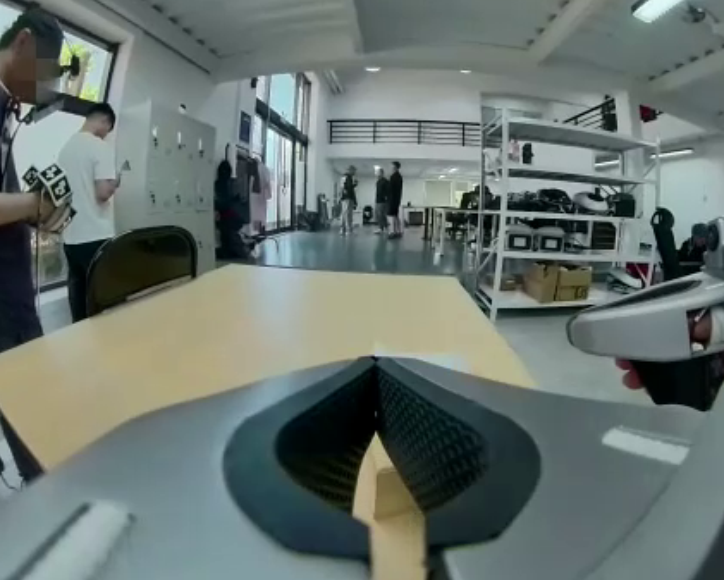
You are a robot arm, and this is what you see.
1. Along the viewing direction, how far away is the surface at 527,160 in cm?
182 cm.
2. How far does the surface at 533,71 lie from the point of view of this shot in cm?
180 cm.
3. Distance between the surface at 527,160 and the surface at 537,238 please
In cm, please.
72 cm.
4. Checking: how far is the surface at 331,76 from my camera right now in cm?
385 cm.
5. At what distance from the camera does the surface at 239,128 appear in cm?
299 cm.
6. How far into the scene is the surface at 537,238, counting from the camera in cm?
208 cm.
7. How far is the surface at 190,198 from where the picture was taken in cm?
200 cm.
